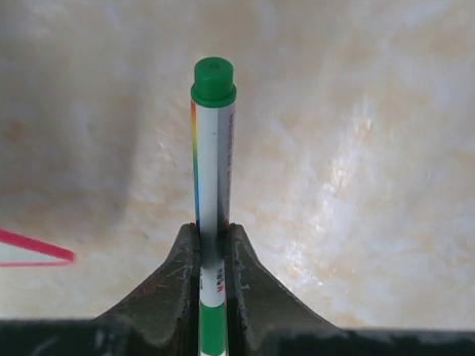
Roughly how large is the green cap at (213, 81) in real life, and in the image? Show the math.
True size ≈ 1.1 cm
Edges: (213, 57), (213, 107)
Size in the image = 107 - 57 = 50 px
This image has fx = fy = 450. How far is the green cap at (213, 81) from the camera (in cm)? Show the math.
Depth = focal length × true size / size in the image = 450 × 1.1 / 50 = 9.9 cm
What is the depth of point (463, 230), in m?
0.274
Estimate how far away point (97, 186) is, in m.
0.306
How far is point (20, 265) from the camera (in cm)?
33.3
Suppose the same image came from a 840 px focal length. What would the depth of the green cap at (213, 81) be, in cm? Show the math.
Depth = focal length × true size / size in the image = 840 × 1.1 / 50 = 18.5 cm
